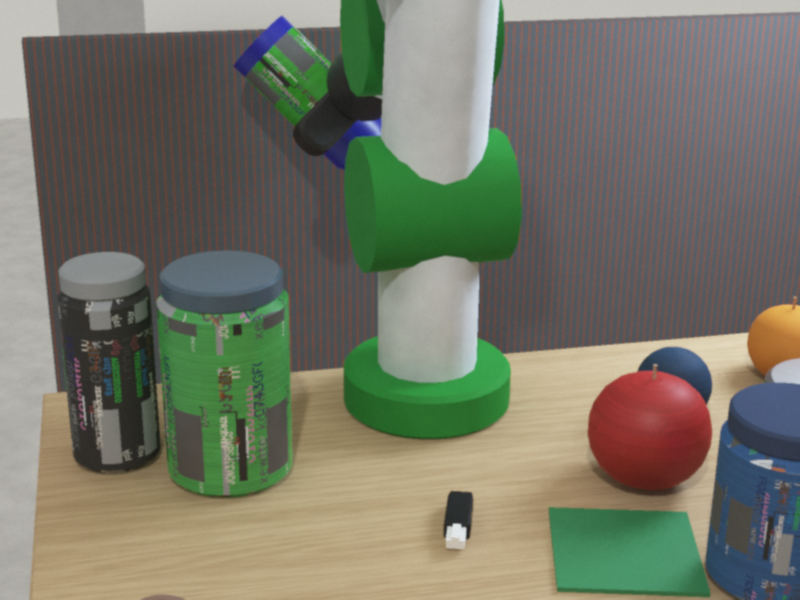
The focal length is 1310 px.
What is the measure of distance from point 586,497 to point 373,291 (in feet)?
1.867

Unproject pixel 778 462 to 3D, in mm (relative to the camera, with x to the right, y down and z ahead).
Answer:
(210, 90, 726)

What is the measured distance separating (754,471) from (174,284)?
0.369 metres

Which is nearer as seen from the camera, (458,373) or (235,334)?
(235,334)

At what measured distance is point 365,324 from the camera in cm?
142.0

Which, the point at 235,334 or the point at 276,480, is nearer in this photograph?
the point at 235,334

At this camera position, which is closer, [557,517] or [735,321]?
[557,517]

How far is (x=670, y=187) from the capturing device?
4.716 feet

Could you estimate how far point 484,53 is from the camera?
86.4cm

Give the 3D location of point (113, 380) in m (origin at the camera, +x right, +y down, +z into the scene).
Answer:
(-0.190, 0.053, 0.868)

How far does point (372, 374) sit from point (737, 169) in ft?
2.134

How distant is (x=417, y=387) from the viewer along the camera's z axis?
0.950 metres

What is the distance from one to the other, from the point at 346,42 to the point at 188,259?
25.6cm

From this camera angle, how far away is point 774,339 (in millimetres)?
1015

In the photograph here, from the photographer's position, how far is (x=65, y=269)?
2.823ft

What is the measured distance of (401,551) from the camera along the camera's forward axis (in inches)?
32.13

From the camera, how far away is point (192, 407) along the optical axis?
33.23 inches
